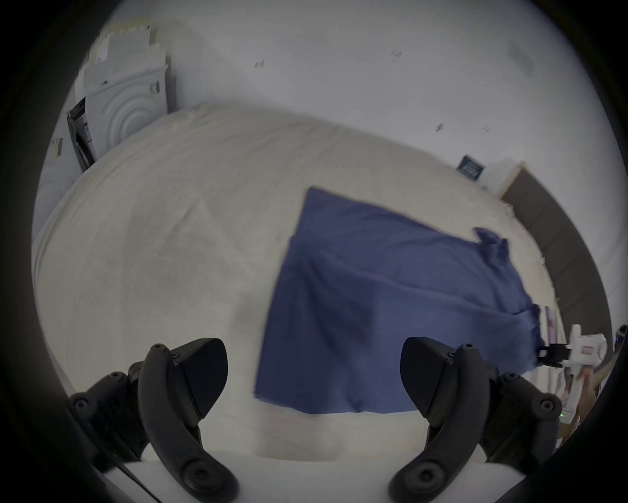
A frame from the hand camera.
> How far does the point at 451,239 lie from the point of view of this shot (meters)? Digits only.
0.330
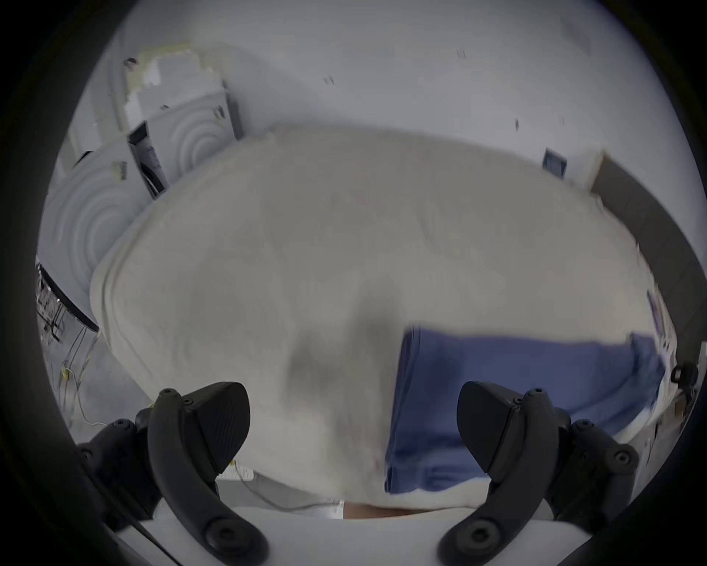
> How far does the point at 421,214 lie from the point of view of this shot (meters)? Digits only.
0.329
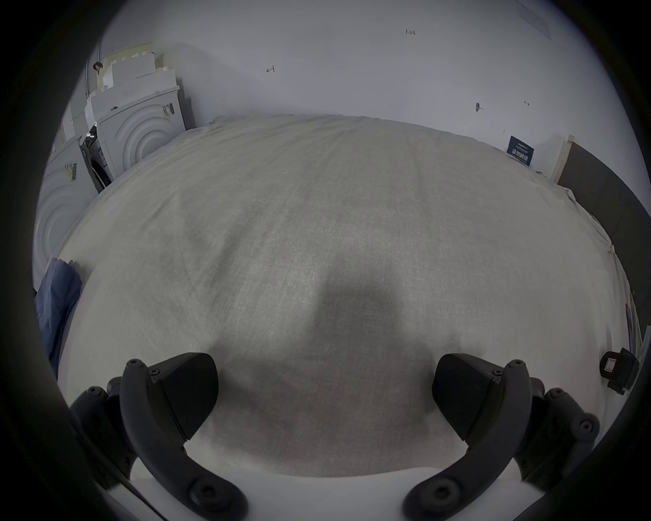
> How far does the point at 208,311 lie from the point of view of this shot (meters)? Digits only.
0.096
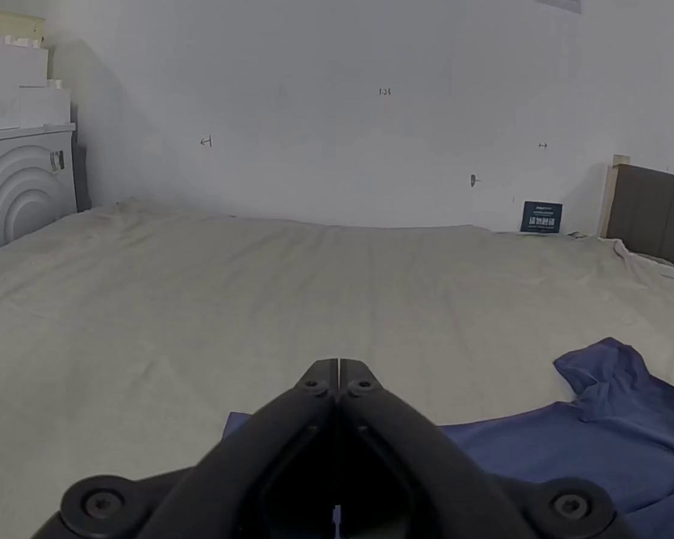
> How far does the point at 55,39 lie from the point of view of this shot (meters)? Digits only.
0.980
